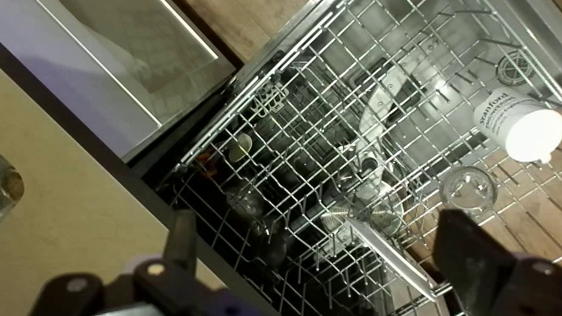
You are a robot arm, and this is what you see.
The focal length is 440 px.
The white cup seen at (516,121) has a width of 0.080 meters.
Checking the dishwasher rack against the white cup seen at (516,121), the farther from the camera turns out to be the dishwasher rack.
